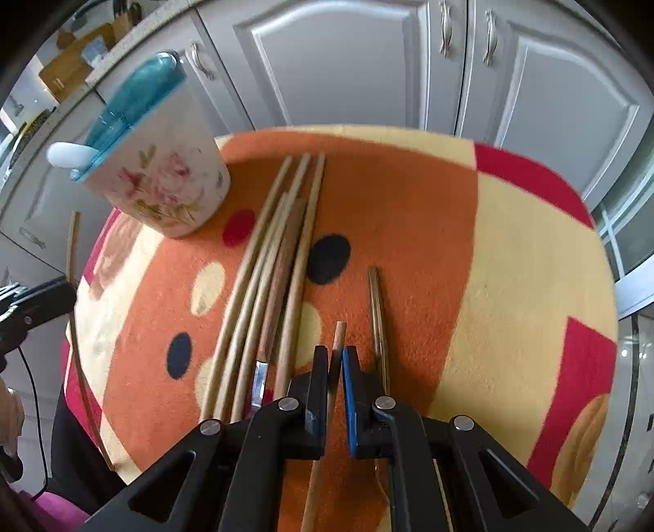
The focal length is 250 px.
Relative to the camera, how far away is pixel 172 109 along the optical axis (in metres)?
0.106

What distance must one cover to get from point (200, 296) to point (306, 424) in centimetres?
13.7

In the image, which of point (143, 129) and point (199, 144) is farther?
point (199, 144)

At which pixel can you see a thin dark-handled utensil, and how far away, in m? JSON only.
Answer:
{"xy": [378, 311], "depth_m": 0.140}

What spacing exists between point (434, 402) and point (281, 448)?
0.302ft

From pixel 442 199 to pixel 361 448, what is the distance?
6.50 inches

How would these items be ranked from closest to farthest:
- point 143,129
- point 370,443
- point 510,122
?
point 370,443 < point 143,129 < point 510,122

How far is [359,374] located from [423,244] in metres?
0.098

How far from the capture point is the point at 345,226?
0.167 metres

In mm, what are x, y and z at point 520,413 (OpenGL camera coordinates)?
(112, -72, -103)

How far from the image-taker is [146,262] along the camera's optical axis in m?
0.200

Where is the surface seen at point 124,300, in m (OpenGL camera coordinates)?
(-0.204, -0.010, -0.190)

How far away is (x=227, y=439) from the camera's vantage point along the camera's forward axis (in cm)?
6.6

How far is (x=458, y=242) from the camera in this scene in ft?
0.486

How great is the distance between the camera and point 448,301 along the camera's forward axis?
0.137 m

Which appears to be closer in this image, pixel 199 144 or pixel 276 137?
pixel 199 144

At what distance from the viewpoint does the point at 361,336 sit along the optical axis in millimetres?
140

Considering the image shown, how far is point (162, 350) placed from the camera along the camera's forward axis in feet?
0.529

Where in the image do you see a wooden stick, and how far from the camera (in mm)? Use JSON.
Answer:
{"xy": [338, 336], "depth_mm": 132}
